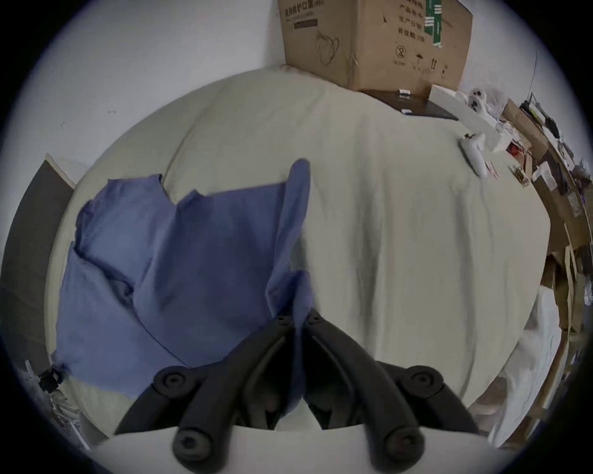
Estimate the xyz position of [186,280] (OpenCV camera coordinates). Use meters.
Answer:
(-0.100, 0.039, 0.136)

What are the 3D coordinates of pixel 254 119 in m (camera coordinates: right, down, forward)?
(-0.073, -0.208, 0.259)

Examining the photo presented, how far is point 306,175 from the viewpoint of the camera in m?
0.175

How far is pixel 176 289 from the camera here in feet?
0.431

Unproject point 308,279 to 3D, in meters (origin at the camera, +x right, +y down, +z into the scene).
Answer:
(0.009, 0.032, 0.128)

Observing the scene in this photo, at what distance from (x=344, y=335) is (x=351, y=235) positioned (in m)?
0.089

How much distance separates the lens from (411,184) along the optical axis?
0.552ft

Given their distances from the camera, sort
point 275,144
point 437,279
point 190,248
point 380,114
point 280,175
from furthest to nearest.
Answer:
point 380,114
point 275,144
point 280,175
point 190,248
point 437,279

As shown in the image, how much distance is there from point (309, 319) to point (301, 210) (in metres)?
0.096

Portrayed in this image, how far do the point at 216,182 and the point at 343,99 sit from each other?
1.024 feet

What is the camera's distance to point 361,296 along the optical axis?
0.397 feet

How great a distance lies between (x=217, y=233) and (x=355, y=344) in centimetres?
14.4

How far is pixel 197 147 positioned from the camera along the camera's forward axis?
0.781 ft

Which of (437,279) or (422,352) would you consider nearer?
(422,352)

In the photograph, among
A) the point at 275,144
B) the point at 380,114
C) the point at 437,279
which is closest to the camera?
the point at 437,279

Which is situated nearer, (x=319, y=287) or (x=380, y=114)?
(x=319, y=287)

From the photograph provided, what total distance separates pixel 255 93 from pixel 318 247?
44.8cm

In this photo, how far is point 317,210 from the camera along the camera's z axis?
15.9 centimetres

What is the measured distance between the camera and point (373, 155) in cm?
19.3

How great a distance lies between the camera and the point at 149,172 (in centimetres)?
23.0

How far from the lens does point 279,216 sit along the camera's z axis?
0.154 metres

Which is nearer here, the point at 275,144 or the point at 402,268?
the point at 402,268

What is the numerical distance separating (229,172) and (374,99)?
14.30 inches
